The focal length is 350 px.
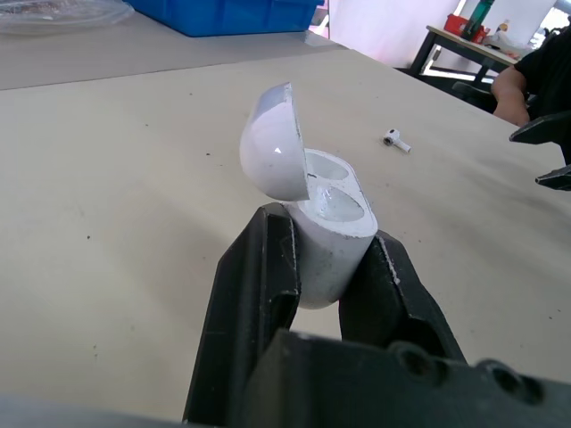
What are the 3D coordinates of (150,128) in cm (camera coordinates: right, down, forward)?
(-8.8, -5.6, 22.9)

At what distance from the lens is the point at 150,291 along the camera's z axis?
0.439 ft

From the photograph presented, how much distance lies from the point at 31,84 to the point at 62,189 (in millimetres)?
125

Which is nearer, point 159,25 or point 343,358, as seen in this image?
point 343,358

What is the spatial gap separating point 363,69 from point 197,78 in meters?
0.313

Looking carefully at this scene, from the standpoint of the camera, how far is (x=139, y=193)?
177mm

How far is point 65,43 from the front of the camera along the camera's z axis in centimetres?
30.4

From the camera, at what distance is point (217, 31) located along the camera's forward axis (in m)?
0.442

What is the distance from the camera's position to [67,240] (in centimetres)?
14.5

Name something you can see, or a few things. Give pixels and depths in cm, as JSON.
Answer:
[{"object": "small white earbud case", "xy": [330, 250], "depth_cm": 7.3}]

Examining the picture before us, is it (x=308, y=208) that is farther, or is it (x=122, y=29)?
(x=122, y=29)

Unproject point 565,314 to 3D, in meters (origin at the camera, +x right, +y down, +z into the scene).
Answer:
(0.166, 0.060, 0.205)

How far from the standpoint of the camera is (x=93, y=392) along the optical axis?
0.337 feet

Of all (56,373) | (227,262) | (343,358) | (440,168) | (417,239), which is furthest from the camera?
(440,168)

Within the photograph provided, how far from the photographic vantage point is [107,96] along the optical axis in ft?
0.832

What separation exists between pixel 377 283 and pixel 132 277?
0.104 m

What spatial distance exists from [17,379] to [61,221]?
0.071 meters

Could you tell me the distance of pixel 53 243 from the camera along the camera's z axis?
0.467ft
